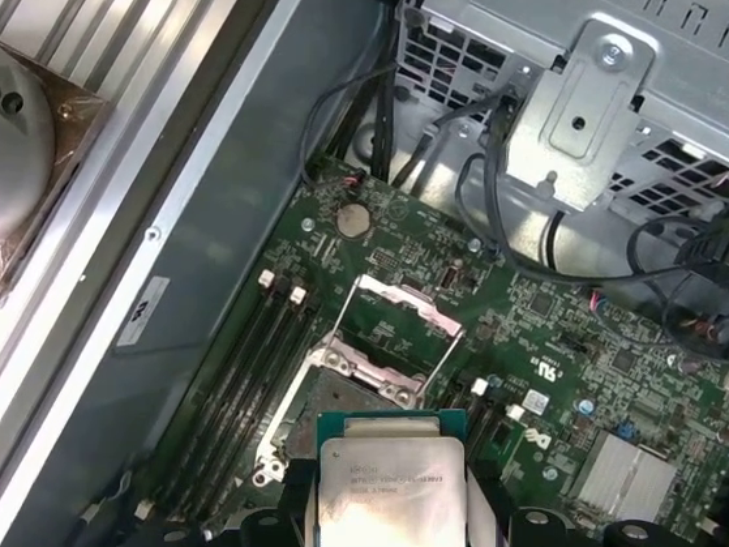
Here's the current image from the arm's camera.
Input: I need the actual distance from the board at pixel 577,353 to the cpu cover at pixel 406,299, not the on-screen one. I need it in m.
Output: 0.106 m.
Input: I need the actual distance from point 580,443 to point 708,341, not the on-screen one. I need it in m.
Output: 0.096 m.
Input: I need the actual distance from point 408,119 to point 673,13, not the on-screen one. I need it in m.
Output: 0.152 m.
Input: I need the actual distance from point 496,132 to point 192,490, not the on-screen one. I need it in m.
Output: 0.259 m.
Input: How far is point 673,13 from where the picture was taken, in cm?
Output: 23.7 cm.
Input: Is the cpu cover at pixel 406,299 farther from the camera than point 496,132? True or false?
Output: True.
